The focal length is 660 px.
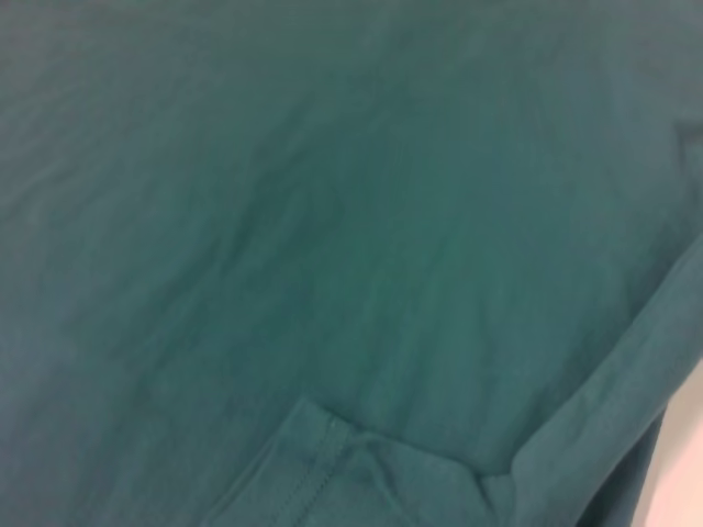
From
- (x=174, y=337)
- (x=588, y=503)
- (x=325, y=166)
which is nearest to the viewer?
(x=588, y=503)

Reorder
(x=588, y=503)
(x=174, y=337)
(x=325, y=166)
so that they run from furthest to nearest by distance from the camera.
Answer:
(x=325, y=166) → (x=174, y=337) → (x=588, y=503)

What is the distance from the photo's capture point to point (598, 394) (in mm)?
231

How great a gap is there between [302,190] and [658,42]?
22.0cm

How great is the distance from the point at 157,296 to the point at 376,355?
9.3cm

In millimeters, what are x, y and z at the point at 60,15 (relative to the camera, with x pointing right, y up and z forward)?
(-181, 152, 408)

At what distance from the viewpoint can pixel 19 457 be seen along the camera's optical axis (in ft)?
0.763

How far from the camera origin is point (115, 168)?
0.319 m

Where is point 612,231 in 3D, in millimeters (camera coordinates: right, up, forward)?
(107, 14, 282)

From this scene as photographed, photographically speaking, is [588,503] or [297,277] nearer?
[588,503]

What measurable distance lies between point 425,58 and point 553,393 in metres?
0.210

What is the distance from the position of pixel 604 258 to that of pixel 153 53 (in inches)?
10.55

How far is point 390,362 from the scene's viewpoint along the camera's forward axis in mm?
243

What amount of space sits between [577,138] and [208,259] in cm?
18.2

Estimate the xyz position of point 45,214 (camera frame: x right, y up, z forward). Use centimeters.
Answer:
(-14.1, 2.3, 30.2)

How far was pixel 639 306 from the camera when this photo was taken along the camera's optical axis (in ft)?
0.843

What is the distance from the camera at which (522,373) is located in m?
0.238

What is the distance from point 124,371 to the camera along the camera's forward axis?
247 mm

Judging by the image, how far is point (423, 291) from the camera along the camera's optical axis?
26.5 cm

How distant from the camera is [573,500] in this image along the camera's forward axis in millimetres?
208

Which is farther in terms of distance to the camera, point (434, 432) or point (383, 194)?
point (383, 194)

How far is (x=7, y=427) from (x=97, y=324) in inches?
1.88

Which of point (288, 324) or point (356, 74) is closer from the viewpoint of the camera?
point (288, 324)
